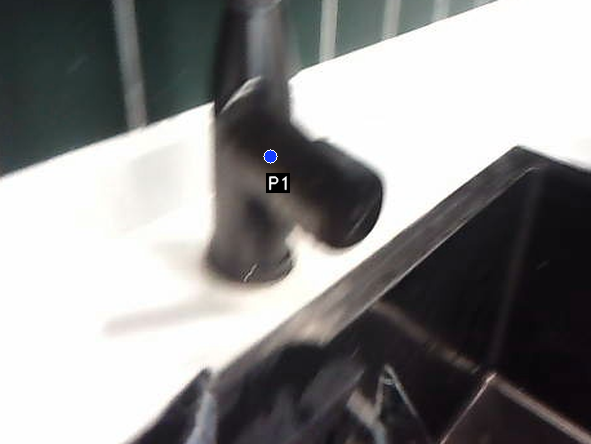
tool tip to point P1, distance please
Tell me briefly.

Around 17 cm to point P1.

